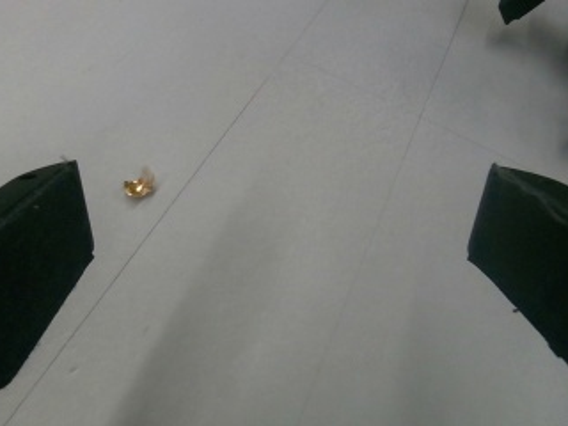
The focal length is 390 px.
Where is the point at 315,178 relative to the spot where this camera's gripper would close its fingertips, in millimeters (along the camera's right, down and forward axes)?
(20, -14, 97)

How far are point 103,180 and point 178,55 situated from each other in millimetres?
96

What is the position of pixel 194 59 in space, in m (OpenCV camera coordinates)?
(-0.055, -0.093, 0.230)

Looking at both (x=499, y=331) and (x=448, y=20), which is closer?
(x=499, y=331)

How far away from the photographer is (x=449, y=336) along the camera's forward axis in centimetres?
17.8

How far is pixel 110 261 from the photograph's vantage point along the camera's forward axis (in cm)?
16.2

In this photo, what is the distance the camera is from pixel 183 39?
236mm

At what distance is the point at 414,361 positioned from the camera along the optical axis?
0.555ft

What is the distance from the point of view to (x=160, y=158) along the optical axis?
19.2cm

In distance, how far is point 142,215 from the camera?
0.175 m

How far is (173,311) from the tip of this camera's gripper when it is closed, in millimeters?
80

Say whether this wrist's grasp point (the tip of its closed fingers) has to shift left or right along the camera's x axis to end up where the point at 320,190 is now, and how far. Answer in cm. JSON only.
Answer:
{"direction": "right", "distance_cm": 2.2}

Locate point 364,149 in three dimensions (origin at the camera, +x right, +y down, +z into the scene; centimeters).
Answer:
(4.5, -3.5, 22.0)

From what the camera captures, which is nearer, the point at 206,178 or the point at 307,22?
the point at 206,178

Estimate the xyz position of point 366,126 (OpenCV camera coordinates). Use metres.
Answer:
(0.048, -0.050, 0.230)

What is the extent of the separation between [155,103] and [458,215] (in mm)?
175

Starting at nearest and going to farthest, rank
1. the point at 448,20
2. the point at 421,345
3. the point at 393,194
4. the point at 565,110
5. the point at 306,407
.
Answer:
the point at 306,407, the point at 421,345, the point at 393,194, the point at 565,110, the point at 448,20

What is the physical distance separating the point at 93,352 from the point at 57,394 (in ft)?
0.060

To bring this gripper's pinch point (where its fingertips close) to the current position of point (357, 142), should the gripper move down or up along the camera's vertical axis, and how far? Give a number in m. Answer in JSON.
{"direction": "up", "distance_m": 0.035}

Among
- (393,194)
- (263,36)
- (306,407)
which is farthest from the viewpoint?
(263,36)

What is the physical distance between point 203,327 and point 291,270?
47 millimetres

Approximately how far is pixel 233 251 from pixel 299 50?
148 mm

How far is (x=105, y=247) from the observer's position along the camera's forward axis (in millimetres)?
164

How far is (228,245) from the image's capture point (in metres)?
0.177

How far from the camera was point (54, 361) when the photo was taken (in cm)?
14.0

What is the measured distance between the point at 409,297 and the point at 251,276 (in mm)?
74
